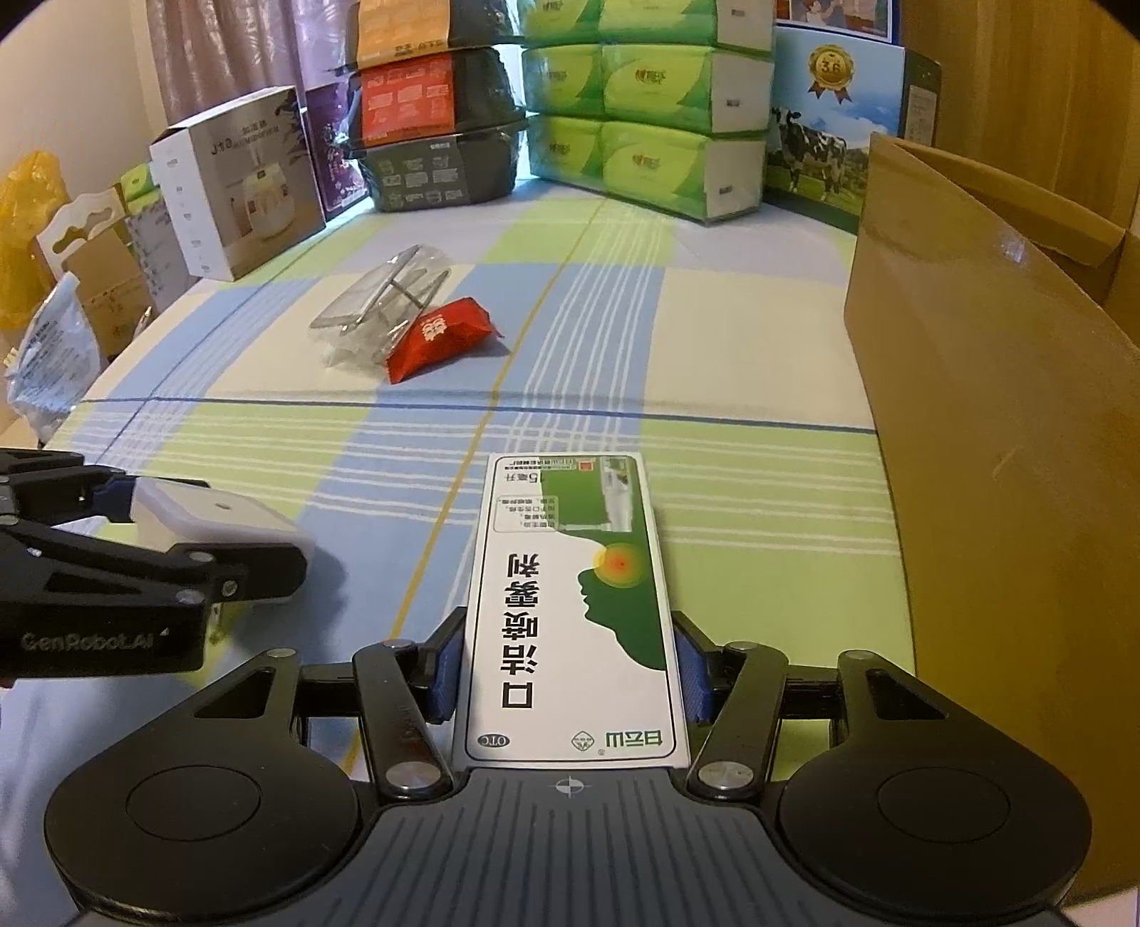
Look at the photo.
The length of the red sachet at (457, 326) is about 6.2 cm.
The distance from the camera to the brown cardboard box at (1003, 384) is 10.8 cm.
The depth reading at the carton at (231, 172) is 37.5 cm.
